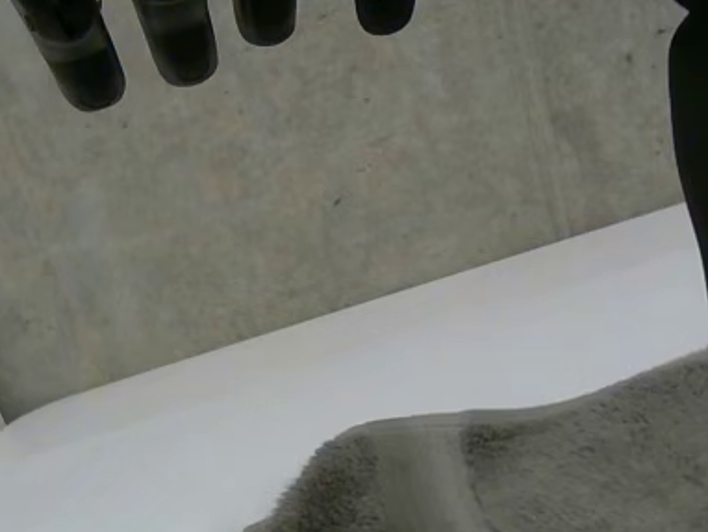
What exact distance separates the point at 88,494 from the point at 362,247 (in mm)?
345

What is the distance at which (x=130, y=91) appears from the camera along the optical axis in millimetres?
664

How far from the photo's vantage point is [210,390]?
58.5 centimetres

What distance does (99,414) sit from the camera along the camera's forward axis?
618mm

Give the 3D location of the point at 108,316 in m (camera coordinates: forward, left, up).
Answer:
(0.696, 0.228, -0.048)

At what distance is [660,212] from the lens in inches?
27.72

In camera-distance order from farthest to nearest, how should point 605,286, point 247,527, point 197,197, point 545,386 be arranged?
point 197,197 > point 605,286 > point 545,386 > point 247,527

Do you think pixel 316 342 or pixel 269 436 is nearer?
pixel 269 436

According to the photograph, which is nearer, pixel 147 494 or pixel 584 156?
pixel 147 494

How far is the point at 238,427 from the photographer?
48.5 cm

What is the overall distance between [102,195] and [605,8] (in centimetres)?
49.6

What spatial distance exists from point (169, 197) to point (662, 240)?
1.451 ft

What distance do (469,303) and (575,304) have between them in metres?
0.104

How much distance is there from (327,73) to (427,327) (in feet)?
0.845

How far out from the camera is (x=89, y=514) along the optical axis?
416 mm

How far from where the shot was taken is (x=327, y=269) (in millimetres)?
705

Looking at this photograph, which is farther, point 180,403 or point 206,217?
point 206,217

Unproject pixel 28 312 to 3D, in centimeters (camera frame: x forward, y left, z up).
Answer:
(69.0, 29.7, -4.4)

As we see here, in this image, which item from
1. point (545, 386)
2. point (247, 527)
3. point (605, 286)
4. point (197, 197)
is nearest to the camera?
point (247, 527)

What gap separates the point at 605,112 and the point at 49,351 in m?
0.576

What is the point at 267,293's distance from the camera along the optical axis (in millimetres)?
704

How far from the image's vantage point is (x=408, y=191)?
2.289ft

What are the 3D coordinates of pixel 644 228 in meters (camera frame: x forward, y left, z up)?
(0.666, -0.272, 0.035)
